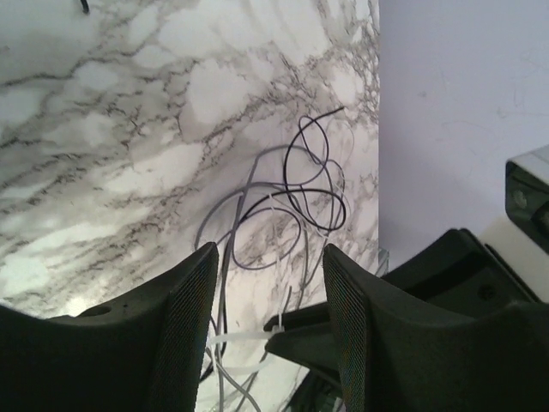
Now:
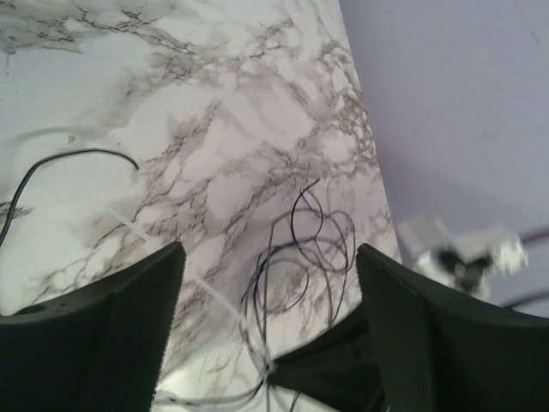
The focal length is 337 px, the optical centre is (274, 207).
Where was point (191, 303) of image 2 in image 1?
[143, 228]
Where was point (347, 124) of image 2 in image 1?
[360, 62]
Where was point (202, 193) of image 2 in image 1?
[182, 76]
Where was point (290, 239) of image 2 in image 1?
[279, 179]
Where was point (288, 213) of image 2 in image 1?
[284, 146]
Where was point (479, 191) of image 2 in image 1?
[473, 173]
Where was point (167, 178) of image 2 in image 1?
[135, 33]
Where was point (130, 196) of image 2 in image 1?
[68, 35]
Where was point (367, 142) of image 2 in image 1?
[373, 93]
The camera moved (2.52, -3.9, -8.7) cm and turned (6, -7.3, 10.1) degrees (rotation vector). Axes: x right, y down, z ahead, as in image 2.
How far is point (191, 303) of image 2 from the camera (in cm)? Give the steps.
Match in image 1: (143, 228)
Lens distortion: small
With the camera's turn undone = (143, 228) rotated by (-6, 7.3, -10.1) degrees = (197, 281)
Parallax in y = 281 − 303 = -22 px
Pixels from centre = 281 − 207 = 74 px
Depth = (focal length × move down − pixels from centre × move ahead) ÷ parallax = (337 × (-3.9) − 74 × (-8.7)) ÷ (-22) = (-1314.3 − (-643.8)) ÷ (-22) = -670.5 ÷ (-22) = 30.5 cm
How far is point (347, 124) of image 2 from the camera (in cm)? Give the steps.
Match in image 1: (360, 62)
Lens distortion: small
With the camera's turn undone = (360, 62) rotated by (-6, 7.3, -10.1) degrees = (379, 81)
Parallax in y = 81 − 124 = -43 px
Pixels from centre = 81 − 207 = -126 px
Depth = (focal length × move down − pixels from centre × move ahead) ÷ parallax = (337 × (-3.9) − (-126) × (-8.7)) ÷ (-43) = (-1314.3 − 1096.2) ÷ (-43) = -2410.5 ÷ (-43) = 56.1 cm
